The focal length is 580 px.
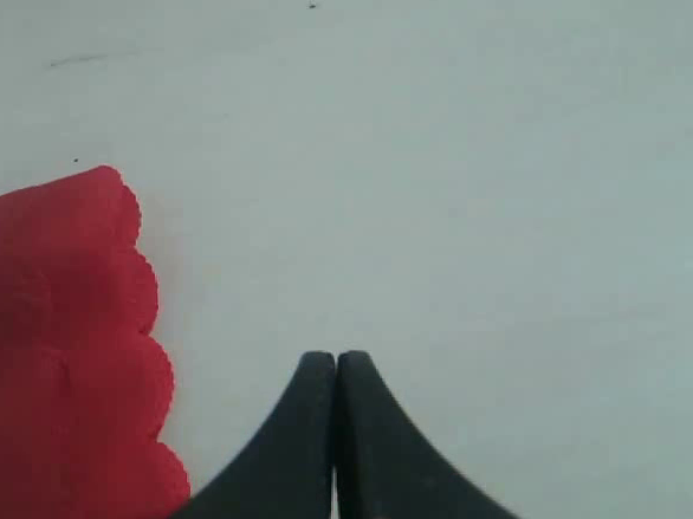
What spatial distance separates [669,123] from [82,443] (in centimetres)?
25.0

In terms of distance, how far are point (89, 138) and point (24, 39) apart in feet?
0.259

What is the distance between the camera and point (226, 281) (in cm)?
21.8

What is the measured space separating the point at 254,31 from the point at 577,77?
15.0 cm

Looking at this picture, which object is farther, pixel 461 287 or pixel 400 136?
pixel 400 136

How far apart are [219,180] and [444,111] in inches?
3.94

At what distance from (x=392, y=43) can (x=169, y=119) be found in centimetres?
10.8

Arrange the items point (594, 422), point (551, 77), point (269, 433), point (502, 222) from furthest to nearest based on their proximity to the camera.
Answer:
1. point (551, 77)
2. point (502, 222)
3. point (594, 422)
4. point (269, 433)

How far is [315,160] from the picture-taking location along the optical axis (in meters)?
0.241

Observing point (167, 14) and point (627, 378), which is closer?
point (627, 378)

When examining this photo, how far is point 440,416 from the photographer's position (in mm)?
193

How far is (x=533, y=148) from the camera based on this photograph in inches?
9.41

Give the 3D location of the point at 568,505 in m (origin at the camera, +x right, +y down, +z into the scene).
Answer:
(0.066, 0.073, 0.181)

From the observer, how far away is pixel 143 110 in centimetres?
25.8

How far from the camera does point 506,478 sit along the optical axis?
0.605 feet

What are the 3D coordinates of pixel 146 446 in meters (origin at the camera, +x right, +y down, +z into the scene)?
(-0.064, 0.059, 0.188)

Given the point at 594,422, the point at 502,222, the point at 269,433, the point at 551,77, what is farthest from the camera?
the point at 551,77

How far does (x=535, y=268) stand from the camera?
0.706 ft

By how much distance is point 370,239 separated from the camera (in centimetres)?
22.3

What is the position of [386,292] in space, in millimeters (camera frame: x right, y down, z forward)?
(14, 12, 213)

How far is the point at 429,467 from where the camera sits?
0.078 m

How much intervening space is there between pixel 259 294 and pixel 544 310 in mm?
102

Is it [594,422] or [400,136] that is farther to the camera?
[400,136]
